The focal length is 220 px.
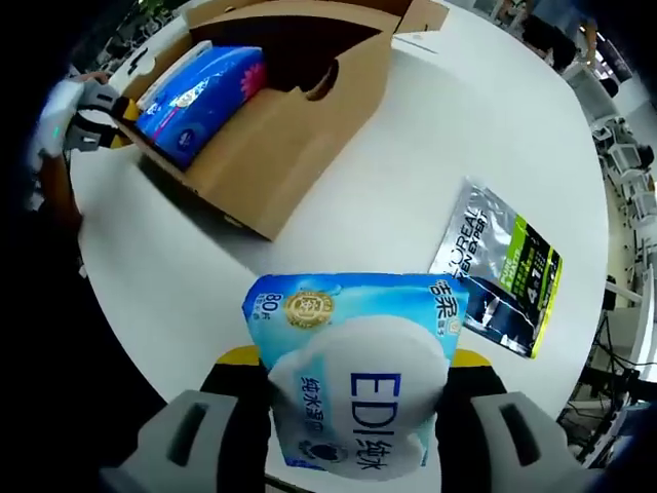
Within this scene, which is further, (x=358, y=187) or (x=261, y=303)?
(x=358, y=187)

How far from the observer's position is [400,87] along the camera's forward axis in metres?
0.179

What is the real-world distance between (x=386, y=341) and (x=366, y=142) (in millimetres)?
160

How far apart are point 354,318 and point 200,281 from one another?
15.3 centimetres

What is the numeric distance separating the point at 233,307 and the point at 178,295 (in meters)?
0.064

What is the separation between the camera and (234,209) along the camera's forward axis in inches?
3.52

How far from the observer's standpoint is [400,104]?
0.573 feet

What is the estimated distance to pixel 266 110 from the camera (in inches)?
6.82

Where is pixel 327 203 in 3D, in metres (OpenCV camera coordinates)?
(-0.010, -0.035, 0.161)

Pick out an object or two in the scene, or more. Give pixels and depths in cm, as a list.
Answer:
- wipes pack (354, 379): 6.3 cm
- shoe box (272, 134): 8.0 cm
- white table (380, 196): 16.1 cm

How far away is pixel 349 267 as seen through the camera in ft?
0.507

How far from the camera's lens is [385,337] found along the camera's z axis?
6.2cm

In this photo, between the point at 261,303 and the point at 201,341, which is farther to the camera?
the point at 201,341

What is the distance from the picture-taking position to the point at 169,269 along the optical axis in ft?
0.511

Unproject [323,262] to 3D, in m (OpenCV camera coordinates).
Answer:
(-0.013, 0.008, 0.155)

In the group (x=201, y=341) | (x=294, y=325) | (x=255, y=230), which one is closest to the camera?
(x=294, y=325)

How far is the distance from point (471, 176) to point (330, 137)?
0.426 ft

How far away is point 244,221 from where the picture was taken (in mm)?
103
